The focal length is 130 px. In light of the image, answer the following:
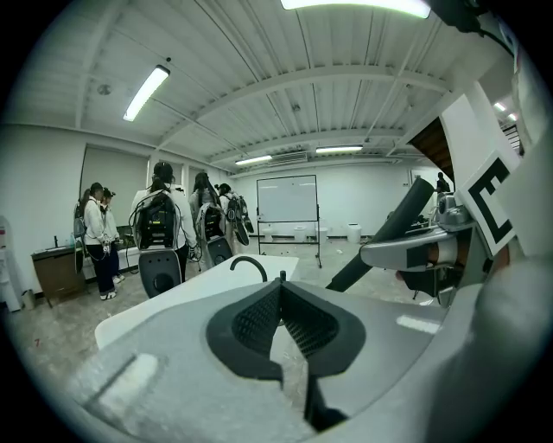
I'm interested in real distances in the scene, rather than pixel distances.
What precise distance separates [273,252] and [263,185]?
1481 millimetres

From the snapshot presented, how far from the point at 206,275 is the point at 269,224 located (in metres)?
3.488

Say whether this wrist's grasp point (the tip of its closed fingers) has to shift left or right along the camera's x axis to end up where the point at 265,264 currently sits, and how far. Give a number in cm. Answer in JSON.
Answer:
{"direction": "left", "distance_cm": 12.7}

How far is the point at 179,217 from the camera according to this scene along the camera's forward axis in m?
0.911

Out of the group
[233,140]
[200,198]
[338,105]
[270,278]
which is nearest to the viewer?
[270,278]

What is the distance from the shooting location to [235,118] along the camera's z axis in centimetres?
204.3

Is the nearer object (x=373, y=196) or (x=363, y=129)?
(x=363, y=129)

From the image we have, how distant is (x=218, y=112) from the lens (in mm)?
1785

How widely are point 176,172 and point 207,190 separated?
101.57 inches

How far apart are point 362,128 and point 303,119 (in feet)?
4.413

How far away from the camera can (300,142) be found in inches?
109.09

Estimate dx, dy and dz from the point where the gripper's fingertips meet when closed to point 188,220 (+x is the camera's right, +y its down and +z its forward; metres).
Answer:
(-0.776, -0.042, 0.885)

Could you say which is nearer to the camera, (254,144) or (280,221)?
(280,221)

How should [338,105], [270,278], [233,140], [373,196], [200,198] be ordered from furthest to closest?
[373,196]
[233,140]
[338,105]
[200,198]
[270,278]

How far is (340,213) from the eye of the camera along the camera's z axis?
12.772ft

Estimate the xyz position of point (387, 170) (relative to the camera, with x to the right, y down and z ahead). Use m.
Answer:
(3.458, -1.525, 3.311)

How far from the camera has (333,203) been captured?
12.938ft

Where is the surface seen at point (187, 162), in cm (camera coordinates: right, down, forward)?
(-255.6, -158.6, 306.0)

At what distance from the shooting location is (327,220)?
4.034 m

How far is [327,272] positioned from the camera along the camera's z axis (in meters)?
1.928

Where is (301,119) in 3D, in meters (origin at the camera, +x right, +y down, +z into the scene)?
(0.442, -1.939, 2.186)

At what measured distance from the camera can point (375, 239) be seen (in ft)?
0.447

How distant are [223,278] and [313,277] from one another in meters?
1.400

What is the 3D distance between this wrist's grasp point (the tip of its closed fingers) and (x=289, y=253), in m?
2.793

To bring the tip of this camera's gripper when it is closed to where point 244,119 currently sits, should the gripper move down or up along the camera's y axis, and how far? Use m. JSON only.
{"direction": "up", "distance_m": 1.942}

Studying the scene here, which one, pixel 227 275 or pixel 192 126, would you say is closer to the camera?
pixel 227 275

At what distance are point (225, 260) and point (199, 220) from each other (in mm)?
573
